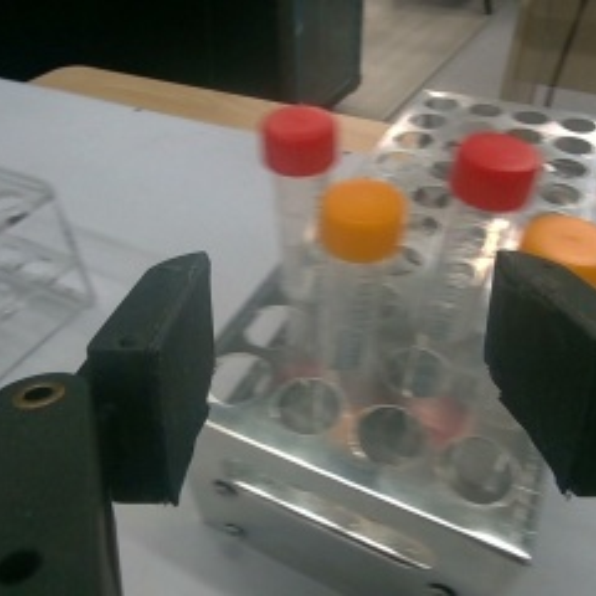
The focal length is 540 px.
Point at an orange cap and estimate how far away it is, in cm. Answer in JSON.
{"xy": [361, 207], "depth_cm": 12.5}
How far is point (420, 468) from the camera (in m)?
0.136
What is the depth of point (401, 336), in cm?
16.9
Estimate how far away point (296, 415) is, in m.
0.148
